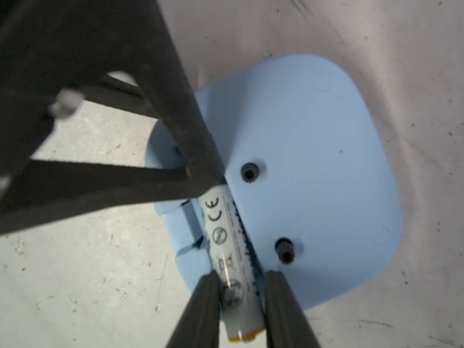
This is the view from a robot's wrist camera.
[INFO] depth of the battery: 0.092 m.
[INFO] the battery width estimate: 0.015 m.
